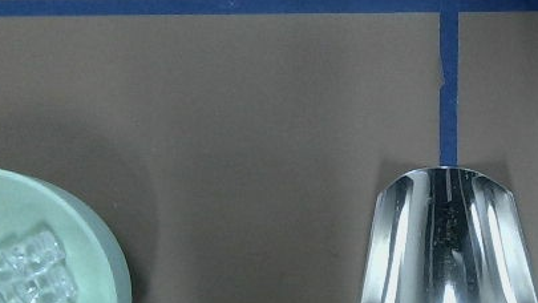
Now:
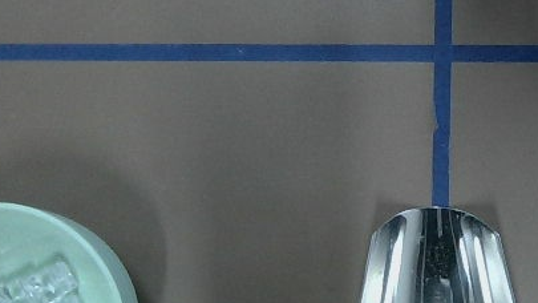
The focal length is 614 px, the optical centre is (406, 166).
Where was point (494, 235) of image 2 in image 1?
[507, 195]
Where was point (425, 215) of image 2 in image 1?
[433, 176]
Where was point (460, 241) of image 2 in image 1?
[470, 202]
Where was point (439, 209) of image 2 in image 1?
[447, 169]
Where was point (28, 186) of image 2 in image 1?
[8, 152]
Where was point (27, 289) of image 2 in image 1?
[10, 260]
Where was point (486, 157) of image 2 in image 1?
[497, 113]
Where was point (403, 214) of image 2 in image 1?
[409, 175]
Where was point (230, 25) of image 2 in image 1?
out of view
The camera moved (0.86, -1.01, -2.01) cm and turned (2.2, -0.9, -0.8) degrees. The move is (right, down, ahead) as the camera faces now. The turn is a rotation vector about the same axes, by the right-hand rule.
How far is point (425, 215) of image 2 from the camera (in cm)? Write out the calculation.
Same point in image 1: (433, 176)
Lens distortion: small
With the camera's turn undone = (433, 176) rotated by (-2.2, 0.9, 0.8) degrees = (442, 200)
Parallax in x = 442 - 425 = 17 px
Pixels from centre = 442 - 406 = 36 px
Depth = (focal length * move right - pixels from centre * move ahead) / parallax = (614 * 0.86 - 36 * (-2.01)) / 17 = (528.04 - (-72.36)) / 17 = 600.4 / 17 = 35.3 cm
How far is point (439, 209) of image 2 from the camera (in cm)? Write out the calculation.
Same point in image 1: (447, 169)
Lens distortion: small
With the camera's turn undone = (447, 169) rotated by (-2.2, 0.9, 0.8) degrees = (457, 193)
Parallax in x = 457 - 439 = 18 px
Pixels from centre = 457 - 406 = 51 px
Depth = (focal length * move right - pixels from centre * move ahead) / parallax = (614 * 0.86 - 51 * (-2.01)) / 18 = (528.04 - (-102.51)) / 18 = 630.55 / 18 = 35.0 cm
